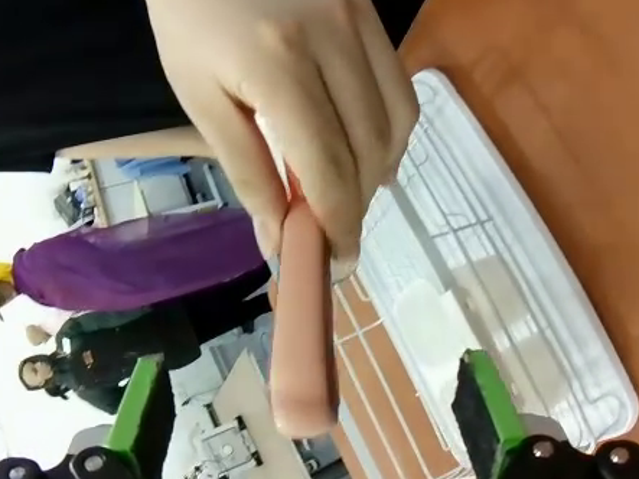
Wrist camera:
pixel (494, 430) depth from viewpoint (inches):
5
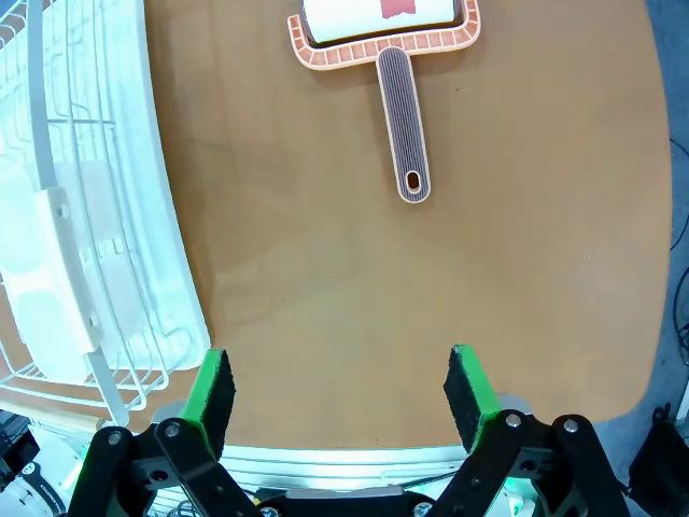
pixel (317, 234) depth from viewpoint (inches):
13
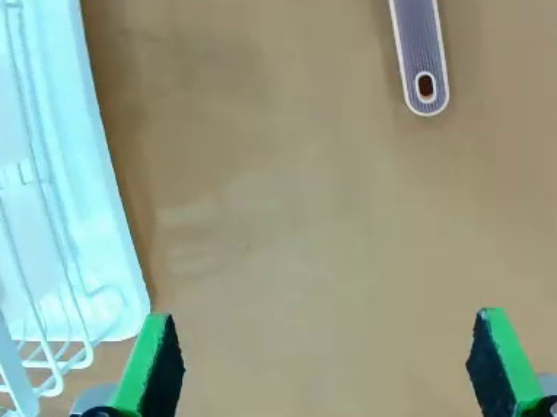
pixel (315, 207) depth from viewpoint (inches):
13
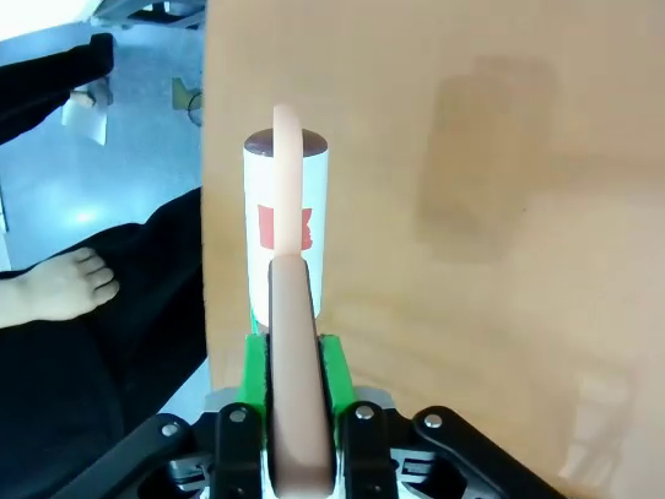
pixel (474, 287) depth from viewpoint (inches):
12
